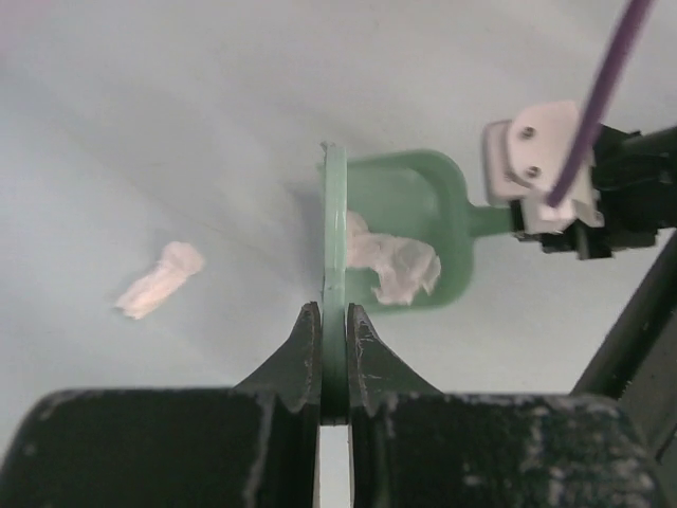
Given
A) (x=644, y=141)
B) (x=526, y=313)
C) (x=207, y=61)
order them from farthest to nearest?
(x=207, y=61), (x=526, y=313), (x=644, y=141)

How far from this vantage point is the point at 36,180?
1.420 feet

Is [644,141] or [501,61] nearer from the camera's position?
[644,141]

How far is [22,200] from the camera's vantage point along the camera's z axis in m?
0.430

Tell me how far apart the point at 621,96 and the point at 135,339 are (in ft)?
1.883

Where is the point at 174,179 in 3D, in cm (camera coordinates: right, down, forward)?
(-17.4, -8.0, 43.5)

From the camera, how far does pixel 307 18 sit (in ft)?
1.499

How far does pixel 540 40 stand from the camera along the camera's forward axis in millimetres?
455

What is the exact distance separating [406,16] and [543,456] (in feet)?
1.665

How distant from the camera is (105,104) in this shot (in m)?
0.443

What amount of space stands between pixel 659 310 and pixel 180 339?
19.32 inches

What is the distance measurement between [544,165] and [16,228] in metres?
0.488

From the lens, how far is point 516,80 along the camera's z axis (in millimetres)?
449

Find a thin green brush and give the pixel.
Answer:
(334, 243)

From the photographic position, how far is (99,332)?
0.415 m

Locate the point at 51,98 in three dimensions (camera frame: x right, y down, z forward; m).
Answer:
(-0.309, -0.168, 0.443)

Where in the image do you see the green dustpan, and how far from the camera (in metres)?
(415, 201), 0.391 metres

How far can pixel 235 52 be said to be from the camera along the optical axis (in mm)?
452

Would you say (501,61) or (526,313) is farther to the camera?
(501,61)

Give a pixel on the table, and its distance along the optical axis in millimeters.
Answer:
[159,127], 441 millimeters
